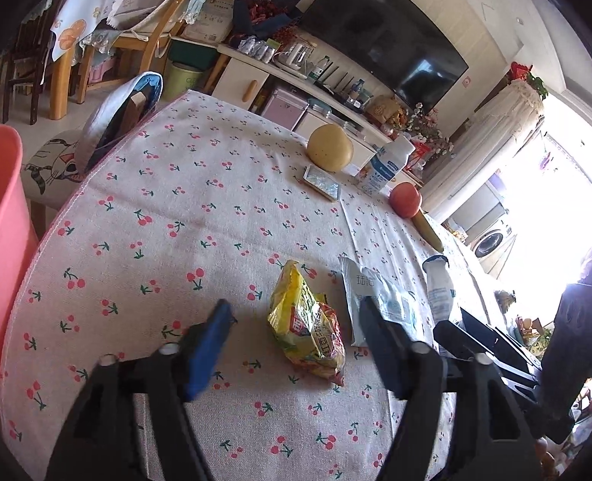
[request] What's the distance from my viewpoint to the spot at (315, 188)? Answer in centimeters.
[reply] 32.1 centimeters
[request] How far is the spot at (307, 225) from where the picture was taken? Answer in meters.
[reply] 0.266 meters
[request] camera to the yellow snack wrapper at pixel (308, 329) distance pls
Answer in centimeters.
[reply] 12.8 centimeters
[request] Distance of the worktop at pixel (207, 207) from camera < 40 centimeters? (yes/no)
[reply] yes
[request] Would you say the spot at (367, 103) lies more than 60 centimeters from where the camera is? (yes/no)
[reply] yes
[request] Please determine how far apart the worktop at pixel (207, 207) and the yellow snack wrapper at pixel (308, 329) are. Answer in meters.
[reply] 0.138 meters
